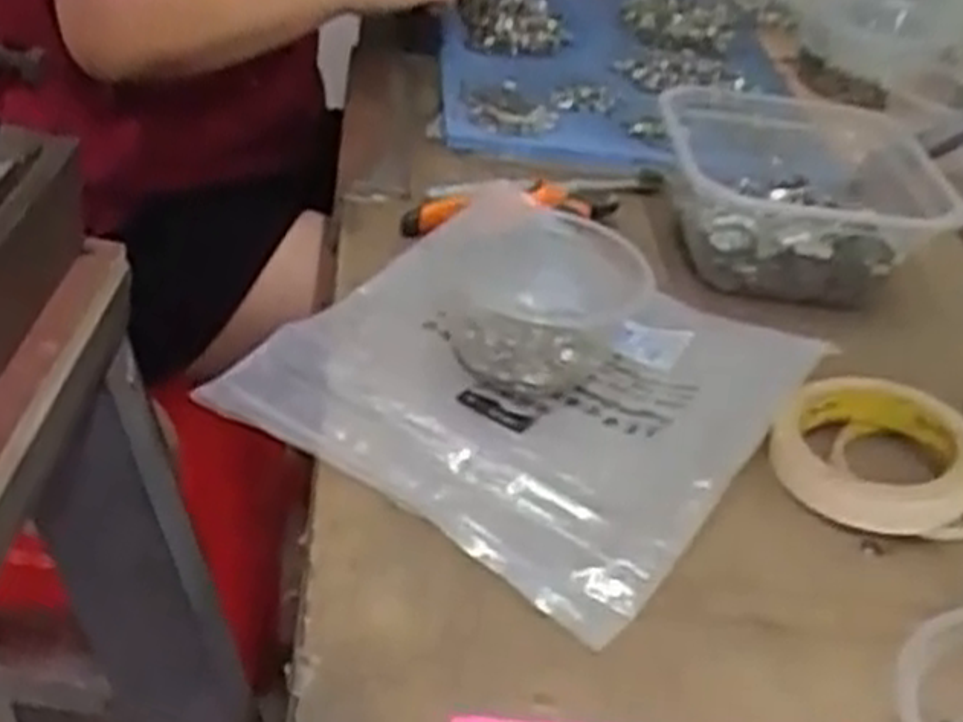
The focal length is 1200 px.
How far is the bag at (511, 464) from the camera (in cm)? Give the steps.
Edges: (275, 334), (667, 578)
Physical size: about 24.4 cm
Apparent size = sqrt((667 - 275)^2 + (578 - 334)^2) = 462 px
Depth = focal length * physical size / apparent size = 1200 * 24.4 / 462 = 63.4 cm
